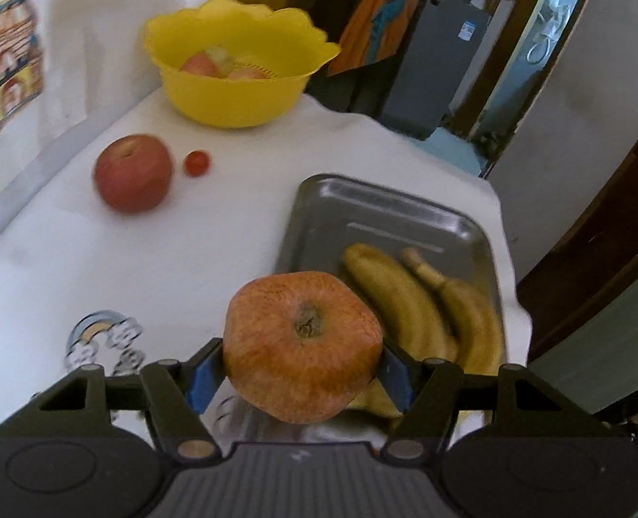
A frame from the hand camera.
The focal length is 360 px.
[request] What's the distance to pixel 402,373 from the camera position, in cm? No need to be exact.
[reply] It's 11 centimetres away.
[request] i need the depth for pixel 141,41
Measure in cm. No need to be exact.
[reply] That's 33 centimetres.
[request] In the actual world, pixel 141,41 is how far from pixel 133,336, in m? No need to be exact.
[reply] approx 0.35 metres
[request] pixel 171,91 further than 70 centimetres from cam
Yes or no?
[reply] no
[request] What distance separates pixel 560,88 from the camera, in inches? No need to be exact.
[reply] Its depth is about 41 inches.
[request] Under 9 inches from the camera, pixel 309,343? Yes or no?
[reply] yes
